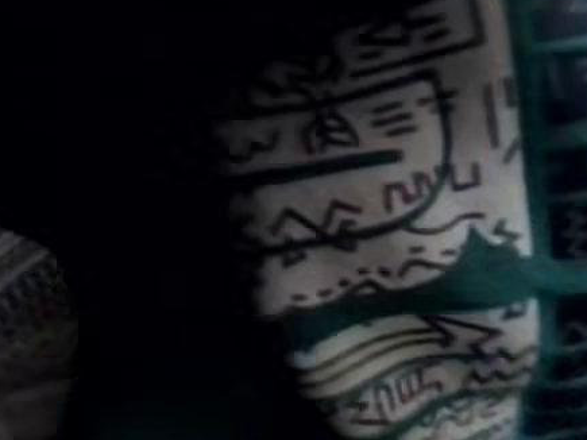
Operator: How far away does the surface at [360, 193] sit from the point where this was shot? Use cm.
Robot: 5 cm
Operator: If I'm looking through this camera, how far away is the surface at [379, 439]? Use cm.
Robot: 6 cm
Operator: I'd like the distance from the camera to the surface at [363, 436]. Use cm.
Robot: 6 cm
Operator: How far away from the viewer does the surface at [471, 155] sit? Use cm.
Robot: 5 cm
